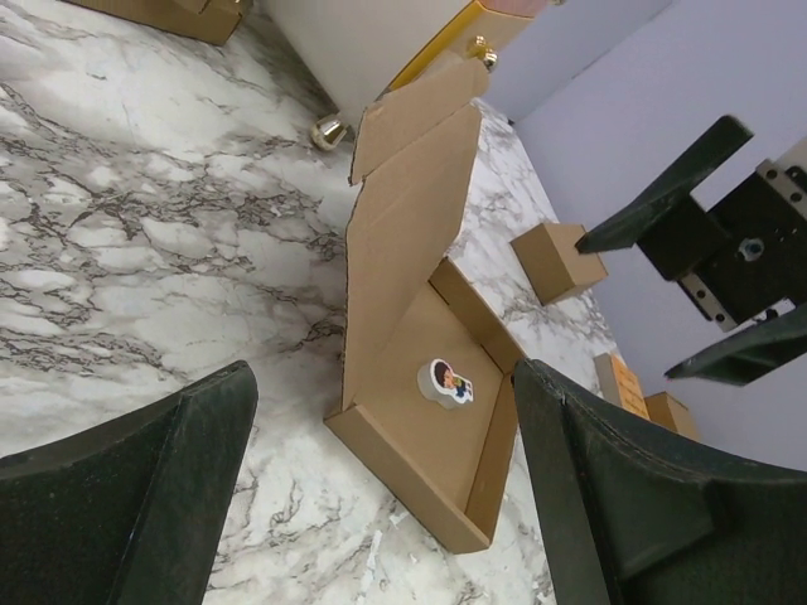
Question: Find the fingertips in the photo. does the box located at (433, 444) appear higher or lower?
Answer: lower

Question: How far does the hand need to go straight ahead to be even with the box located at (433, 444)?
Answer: 7.6 centimeters

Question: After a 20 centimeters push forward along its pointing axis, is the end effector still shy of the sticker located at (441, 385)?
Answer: no

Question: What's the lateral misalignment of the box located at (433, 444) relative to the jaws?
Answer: right 2.6 centimeters

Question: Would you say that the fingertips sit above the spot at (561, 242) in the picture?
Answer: no

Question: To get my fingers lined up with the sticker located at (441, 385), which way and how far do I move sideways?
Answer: right 3.4 centimeters

